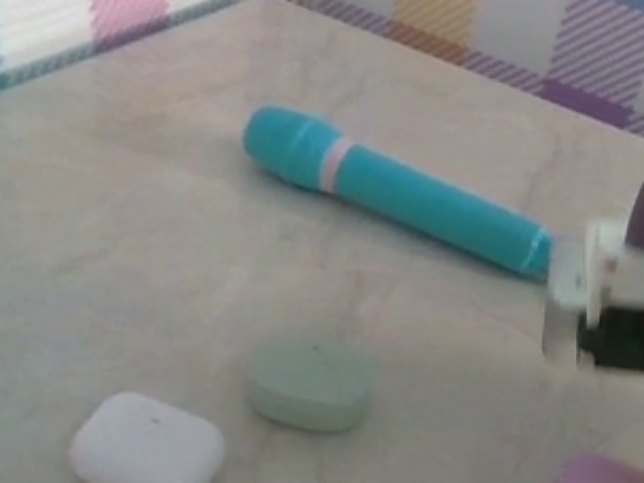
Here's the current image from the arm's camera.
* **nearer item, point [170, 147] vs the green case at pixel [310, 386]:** the green case at pixel [310, 386]
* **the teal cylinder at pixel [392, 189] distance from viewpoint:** 51.4 cm
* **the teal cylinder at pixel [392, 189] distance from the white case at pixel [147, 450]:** 23.3 cm
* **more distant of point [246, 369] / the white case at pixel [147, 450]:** point [246, 369]
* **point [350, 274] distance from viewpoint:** 48.7 cm
